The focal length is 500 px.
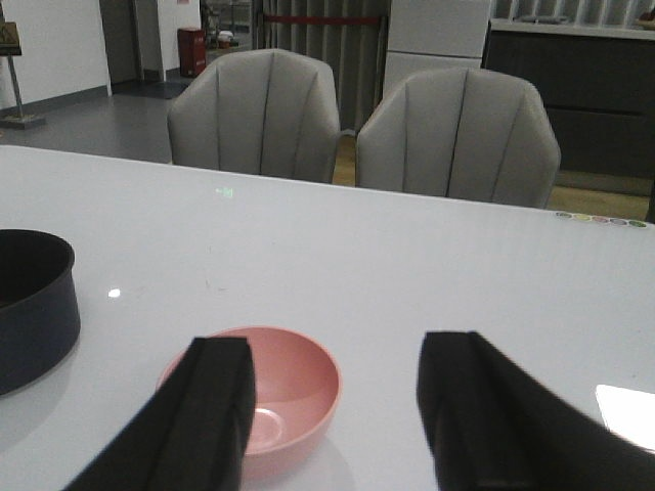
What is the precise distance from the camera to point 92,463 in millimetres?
73

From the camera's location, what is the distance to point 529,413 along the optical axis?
0.079 metres

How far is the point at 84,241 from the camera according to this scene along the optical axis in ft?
2.303

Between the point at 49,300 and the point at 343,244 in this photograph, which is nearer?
the point at 49,300

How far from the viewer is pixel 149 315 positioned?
0.543 meters

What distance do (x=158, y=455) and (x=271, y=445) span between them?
1.073 feet

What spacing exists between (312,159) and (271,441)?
100.5 cm

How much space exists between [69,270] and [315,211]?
0.430m

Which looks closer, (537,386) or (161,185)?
(537,386)

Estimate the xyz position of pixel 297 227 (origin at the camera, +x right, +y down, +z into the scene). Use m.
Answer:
(-0.052, -0.011, 0.763)

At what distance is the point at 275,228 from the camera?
75.7cm

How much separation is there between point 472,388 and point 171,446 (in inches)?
2.08

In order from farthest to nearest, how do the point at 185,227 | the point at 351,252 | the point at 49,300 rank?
the point at 185,227, the point at 351,252, the point at 49,300

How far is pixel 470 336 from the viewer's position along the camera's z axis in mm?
109

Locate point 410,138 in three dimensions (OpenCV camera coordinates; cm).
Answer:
(20.3, -24.7, 128.5)

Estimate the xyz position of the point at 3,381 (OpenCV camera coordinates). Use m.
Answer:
(-0.278, 0.124, 0.429)

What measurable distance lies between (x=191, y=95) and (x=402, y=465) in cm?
118.1

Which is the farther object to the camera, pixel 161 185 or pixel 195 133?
pixel 195 133

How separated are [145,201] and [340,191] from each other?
0.332 meters

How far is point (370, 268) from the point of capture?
25.76 inches

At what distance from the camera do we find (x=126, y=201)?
0.838 metres

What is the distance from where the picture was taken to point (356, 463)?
1.246 feet

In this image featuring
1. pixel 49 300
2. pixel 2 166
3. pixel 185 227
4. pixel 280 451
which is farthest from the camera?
pixel 2 166
